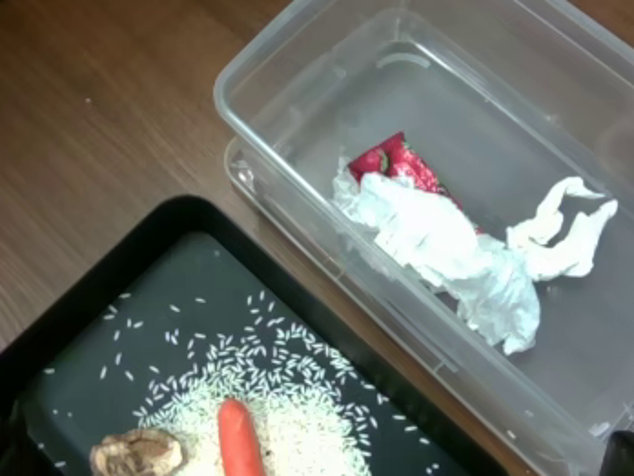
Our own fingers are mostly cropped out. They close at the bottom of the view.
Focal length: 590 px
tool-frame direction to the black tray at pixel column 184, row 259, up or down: down
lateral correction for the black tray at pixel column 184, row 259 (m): left: 0.088
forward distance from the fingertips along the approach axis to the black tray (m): 0.278
